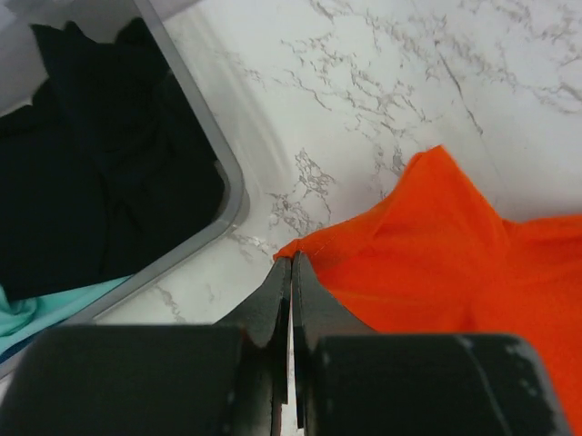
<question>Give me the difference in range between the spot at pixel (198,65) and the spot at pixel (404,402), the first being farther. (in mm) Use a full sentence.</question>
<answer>The front-to-back separation from the spot at pixel (404,402) back to the spot at pixel (198,65) is 365 mm.</answer>
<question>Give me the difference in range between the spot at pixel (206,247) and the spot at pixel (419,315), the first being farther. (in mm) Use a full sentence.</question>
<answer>The front-to-back separation from the spot at pixel (419,315) back to the spot at pixel (206,247) is 90 mm.</answer>
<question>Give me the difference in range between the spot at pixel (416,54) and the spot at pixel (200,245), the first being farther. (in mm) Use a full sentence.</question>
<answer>The front-to-back separation from the spot at pixel (200,245) back to the spot at pixel (416,54) is 65 mm.</answer>
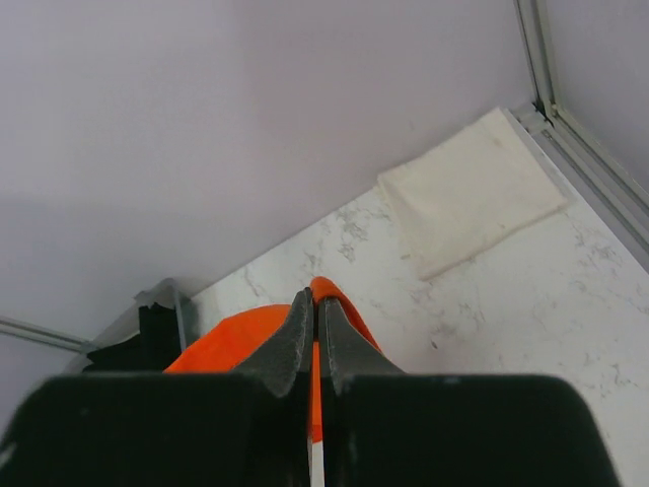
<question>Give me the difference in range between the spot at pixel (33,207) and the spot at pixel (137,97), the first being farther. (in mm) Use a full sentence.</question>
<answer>The front-to-back separation from the spot at pixel (137,97) back to the spot at pixel (33,207) is 114 mm.</answer>
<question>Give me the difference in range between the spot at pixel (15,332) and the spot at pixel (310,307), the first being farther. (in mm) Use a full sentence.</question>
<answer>The front-to-back separation from the spot at pixel (310,307) back to the spot at pixel (15,332) is 792 mm.</answer>
